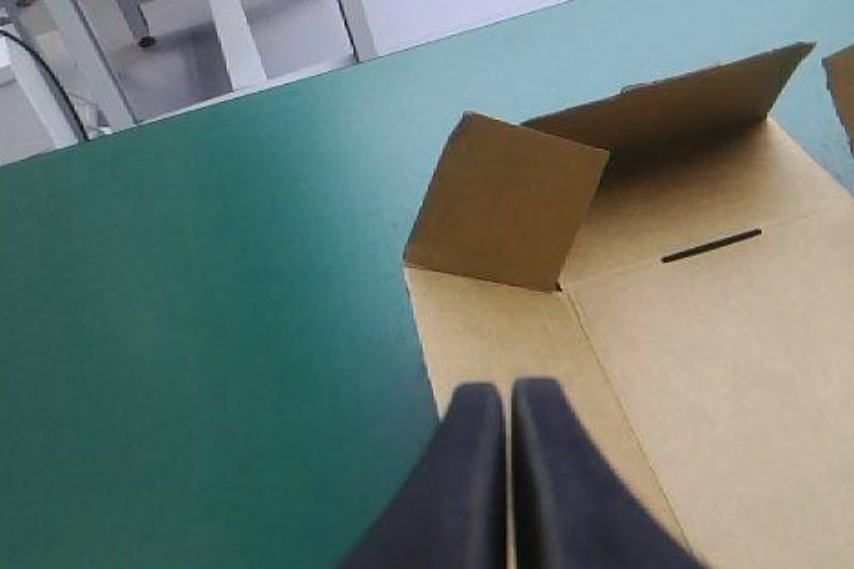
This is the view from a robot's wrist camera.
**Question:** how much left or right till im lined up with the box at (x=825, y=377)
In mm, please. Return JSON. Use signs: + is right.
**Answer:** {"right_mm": 156}

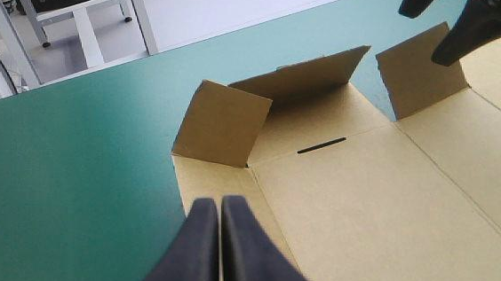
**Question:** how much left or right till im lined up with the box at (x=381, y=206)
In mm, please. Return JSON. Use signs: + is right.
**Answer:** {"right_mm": 163}

